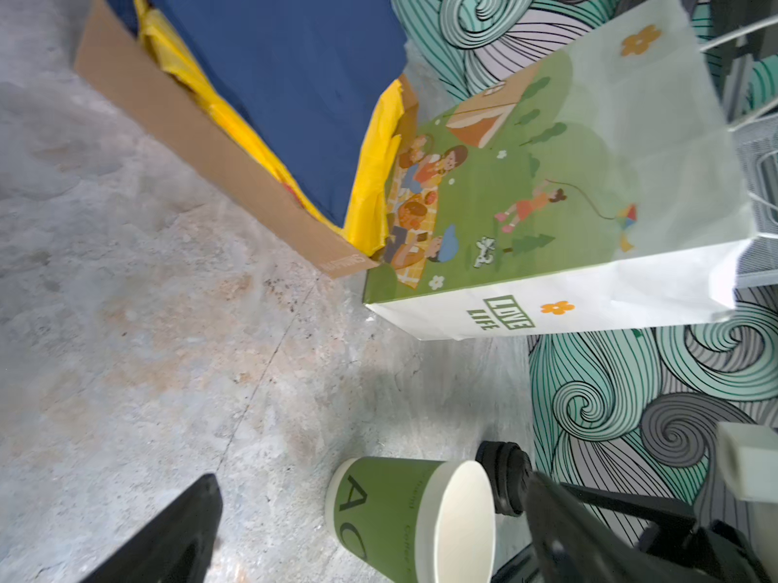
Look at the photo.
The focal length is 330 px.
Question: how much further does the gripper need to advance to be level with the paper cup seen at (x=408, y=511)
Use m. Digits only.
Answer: 0.068

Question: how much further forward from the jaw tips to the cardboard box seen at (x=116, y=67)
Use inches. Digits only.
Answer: 5.4

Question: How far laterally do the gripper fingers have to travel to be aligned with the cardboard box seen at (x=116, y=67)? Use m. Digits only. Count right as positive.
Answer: -0.128

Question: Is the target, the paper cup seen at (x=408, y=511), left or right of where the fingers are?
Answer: right

